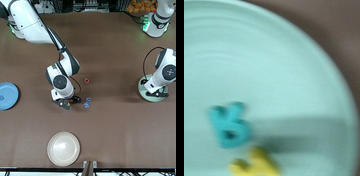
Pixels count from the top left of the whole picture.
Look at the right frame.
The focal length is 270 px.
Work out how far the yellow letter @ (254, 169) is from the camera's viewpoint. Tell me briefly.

About 21 cm.

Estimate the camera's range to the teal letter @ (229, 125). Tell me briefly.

It's roughly 20 cm from the lens.

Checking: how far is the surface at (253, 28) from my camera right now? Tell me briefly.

The depth is 18 cm.

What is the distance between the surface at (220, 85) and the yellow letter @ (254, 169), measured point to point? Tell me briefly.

Approximately 7 cm.

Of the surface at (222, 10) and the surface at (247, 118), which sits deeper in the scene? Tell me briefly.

I think the surface at (247, 118).

